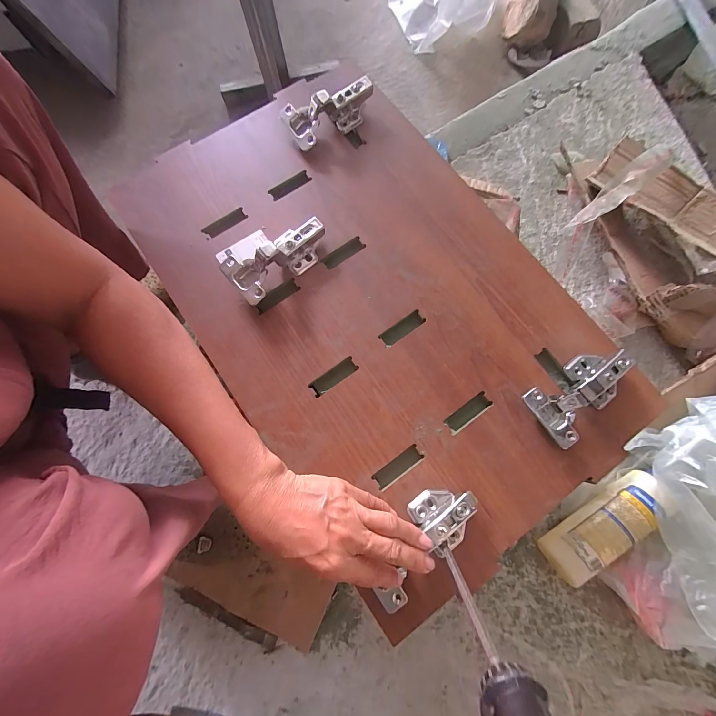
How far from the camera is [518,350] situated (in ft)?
1.090

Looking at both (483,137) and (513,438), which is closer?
(513,438)

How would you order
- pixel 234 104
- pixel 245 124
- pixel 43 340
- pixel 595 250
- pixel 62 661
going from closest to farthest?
1. pixel 62 661
2. pixel 43 340
3. pixel 245 124
4. pixel 595 250
5. pixel 234 104

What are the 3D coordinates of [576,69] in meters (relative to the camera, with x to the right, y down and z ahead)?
(0.476, -0.630, 0.674)

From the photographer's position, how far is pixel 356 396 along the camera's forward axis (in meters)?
0.317

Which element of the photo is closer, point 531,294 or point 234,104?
point 531,294

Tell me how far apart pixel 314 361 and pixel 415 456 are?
14.0 centimetres

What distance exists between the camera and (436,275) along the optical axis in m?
0.346

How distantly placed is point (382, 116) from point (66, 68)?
82.9 centimetres

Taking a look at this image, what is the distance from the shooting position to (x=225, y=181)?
37.1cm

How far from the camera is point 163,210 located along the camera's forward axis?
360mm

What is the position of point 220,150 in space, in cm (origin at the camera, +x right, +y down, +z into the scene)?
(-17.3, -26.0, 38.7)

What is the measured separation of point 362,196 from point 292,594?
1.763 ft

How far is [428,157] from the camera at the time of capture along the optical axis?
0.386 metres

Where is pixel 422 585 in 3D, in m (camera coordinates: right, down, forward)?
(0.059, 0.206, 0.280)

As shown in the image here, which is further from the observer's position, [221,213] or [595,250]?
[595,250]

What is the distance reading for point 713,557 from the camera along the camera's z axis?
343 mm

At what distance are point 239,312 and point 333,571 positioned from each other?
26.0 centimetres

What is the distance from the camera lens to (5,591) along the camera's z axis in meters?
0.111

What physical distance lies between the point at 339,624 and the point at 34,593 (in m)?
0.435

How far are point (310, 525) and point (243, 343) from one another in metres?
0.192

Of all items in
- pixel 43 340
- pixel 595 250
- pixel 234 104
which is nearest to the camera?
pixel 43 340

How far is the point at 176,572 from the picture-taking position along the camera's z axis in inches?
17.61
